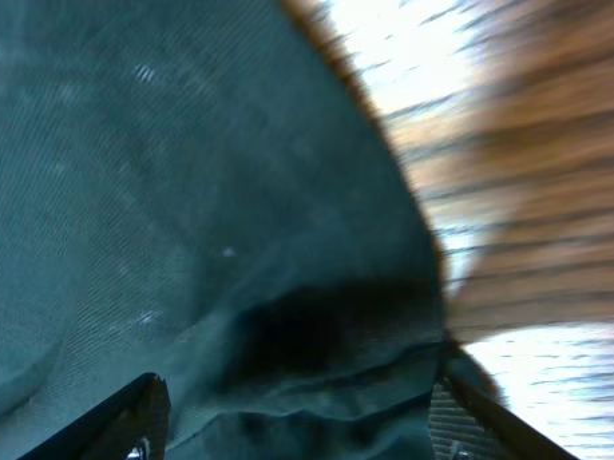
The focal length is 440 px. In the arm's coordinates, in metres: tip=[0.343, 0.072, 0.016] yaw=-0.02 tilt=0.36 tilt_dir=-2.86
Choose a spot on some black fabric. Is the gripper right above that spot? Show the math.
Black fabric: at (146, 213)
Going straight down, the gripper lands at: (322, 341)
Error right in the picture ≈ -0.045 m
Error up in the picture ≈ 0.030 m
Picture right, in the arm's axes = (cos(yaw), sin(yaw)) = (cos(-0.02), sin(-0.02)) = (1.000, -0.020)
Picture up, in the arm's axes = (-sin(yaw), cos(yaw)) = (0.020, 1.000)
Move = error right × picture right + error up × picture up = -0.045 × (1.000, -0.020) + 0.030 × (0.020, 1.000) = (-0.044, 0.031) m
New position = tip + move = (0.343, 0.072) + (-0.044, 0.031) = (0.299, 0.103) m
Distance to move = √((-0.044)² + 0.031²) = 0.054 m
Lined up (within 0.02 m)? 0.054 ≥ 0.02, so no
